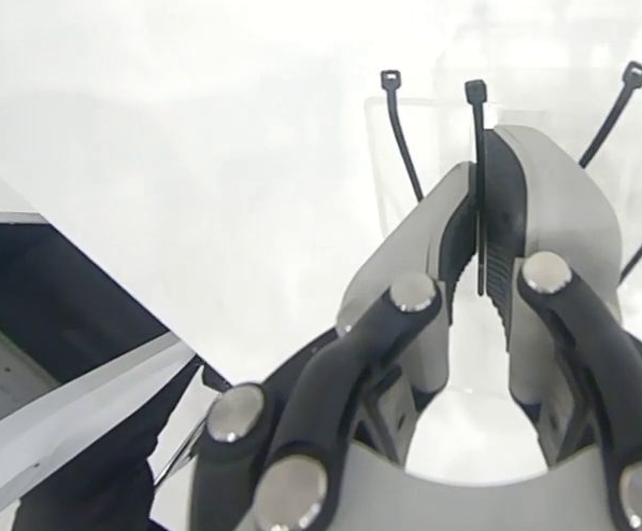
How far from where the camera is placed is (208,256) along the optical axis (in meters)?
0.245

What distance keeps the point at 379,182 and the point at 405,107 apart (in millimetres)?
32

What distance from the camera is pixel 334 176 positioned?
0.611 ft

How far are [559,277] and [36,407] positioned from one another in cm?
42.1

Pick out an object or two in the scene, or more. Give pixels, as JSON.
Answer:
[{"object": "black zip tie", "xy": [481, 144]}]

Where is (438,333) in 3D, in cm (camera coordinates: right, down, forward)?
(2.1, 1.2, 8.8)

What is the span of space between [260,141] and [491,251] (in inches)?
4.47

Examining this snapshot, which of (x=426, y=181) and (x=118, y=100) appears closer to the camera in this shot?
(x=426, y=181)

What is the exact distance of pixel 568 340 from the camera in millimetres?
74

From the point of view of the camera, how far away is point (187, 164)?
22.2 cm

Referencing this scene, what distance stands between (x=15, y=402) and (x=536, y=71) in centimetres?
64.7

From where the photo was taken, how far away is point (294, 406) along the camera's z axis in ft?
0.261

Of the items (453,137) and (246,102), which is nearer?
(453,137)

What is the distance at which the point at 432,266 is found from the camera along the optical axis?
95 mm

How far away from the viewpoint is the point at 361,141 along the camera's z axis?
172mm

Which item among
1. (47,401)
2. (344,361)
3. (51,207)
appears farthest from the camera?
(47,401)

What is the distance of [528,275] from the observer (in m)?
0.083

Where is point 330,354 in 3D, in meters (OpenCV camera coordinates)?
(0.003, 0.014, 0.085)
